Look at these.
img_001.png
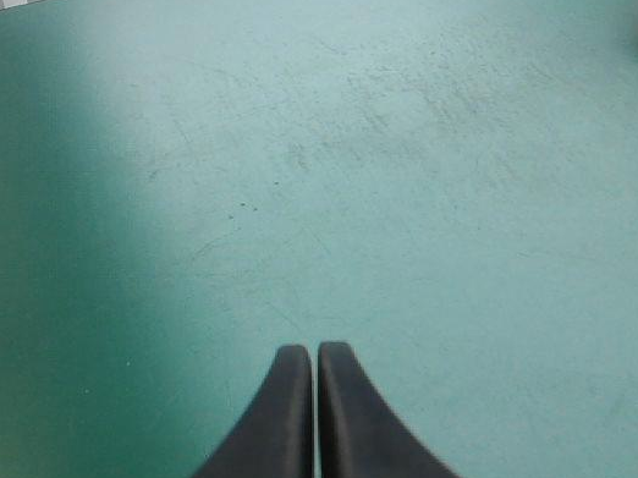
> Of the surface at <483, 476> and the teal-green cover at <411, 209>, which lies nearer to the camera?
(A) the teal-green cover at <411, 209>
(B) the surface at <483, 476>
B
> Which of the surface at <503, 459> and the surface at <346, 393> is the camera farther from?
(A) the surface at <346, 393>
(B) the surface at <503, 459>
B
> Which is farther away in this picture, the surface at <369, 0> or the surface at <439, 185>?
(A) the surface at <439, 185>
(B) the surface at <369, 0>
B
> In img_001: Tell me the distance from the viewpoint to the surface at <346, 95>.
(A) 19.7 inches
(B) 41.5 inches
A
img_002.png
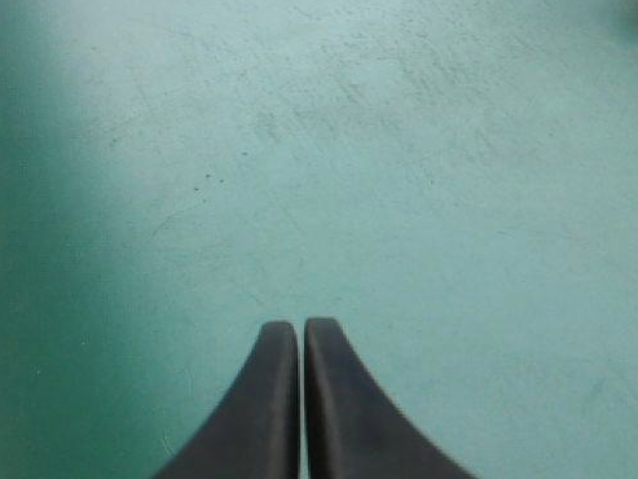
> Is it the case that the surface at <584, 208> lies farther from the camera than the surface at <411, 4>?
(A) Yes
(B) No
B
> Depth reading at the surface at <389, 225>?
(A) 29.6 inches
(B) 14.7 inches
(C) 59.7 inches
B
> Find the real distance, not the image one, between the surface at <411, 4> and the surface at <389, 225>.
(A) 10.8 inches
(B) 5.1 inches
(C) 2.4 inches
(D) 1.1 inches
A
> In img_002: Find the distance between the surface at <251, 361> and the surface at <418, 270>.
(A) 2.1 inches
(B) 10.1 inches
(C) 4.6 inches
B
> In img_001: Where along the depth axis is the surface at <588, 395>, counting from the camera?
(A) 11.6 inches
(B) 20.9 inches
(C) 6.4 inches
A
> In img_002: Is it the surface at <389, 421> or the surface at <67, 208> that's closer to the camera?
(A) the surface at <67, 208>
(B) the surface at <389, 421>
B
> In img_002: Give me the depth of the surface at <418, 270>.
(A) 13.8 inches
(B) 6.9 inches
A
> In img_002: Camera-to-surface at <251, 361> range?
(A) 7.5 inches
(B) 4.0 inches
B
